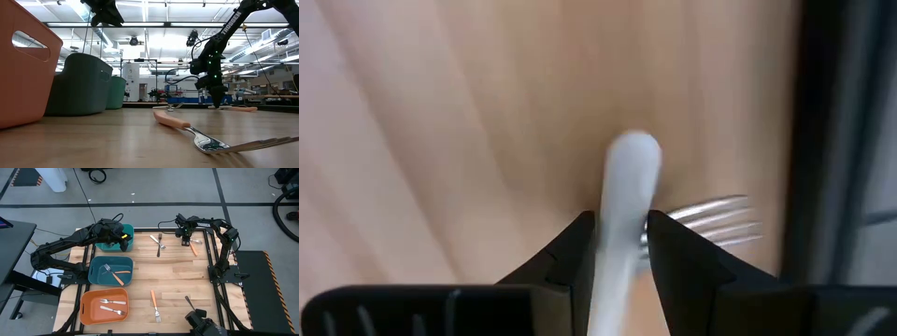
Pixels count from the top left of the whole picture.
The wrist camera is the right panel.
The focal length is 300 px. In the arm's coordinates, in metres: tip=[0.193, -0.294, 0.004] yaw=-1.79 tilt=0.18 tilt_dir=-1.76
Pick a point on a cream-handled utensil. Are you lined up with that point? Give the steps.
Cream-handled utensil: at (625, 205)
Spot straight below the gripper: (620, 214)
Error right in the image ≈ 0.001 m
Error up in the image ≈ 0.003 m
Image right, in the arm's axes = (cos(yaw), sin(yaw)) = (cos(-1.79), sin(-1.79)) = (-0.217, -0.976)
Image up, in the arm's axes = (-sin(yaw), cos(yaw)) = (0.976, -0.217)
Move = error right * image right + error up * image up = 0.001 * (-0.217, -0.976) + 0.003 * (0.976, -0.217) = (0.003, -0.002) m
Target = tip + move = (0.193, -0.294) + (0.003, -0.002) = (0.196, -0.296) m
Length of the move = sqrt(0.003^2 + (-0.002)^2) = 0.004 m
Lined up (within 0.02 m)? 0.004 < 0.02, so yes
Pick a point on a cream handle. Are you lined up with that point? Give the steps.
Cream handle: at (628, 187)
Spot straight below the gripper: (620, 214)
Error right in the image ≈ 0.002 m
Error up in the image ≈ 0.012 m
Image right, in the arm's axes = (cos(yaw), sin(yaw)) = (cos(-1.79), sin(-1.79)) = (-0.217, -0.976)
Image up, in the arm's axes = (-sin(yaw), cos(yaw)) = (0.976, -0.217)
Move = error right * image right + error up * image up = 0.002 * (-0.217, -0.976) + 0.012 * (0.976, -0.217) = (0.011, -0.005) m
Target = tip + move = (0.193, -0.294) + (0.011, -0.005) = (0.204, -0.299) m
Length of the move = sqrt(0.011^2 + (-0.005)^2) = 0.012 m
Lined up (within 0.02 m)? 0.012 < 0.02, so yes
